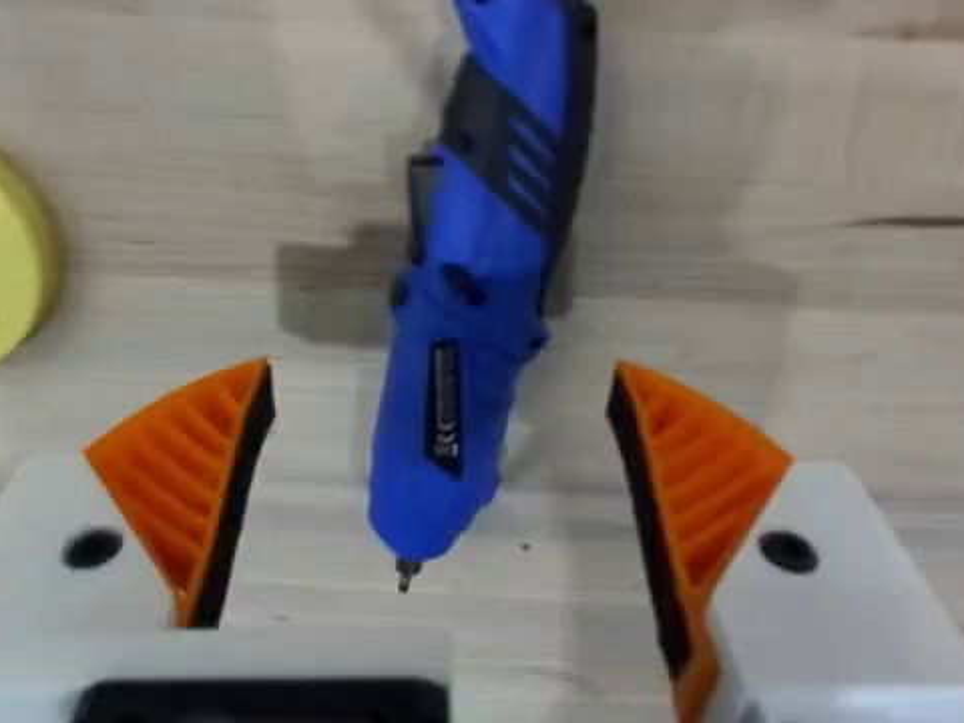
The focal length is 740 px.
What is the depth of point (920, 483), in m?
0.304
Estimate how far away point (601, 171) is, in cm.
26.1
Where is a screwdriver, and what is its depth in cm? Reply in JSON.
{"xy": [462, 342], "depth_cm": 24.4}
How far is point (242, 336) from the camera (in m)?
0.291
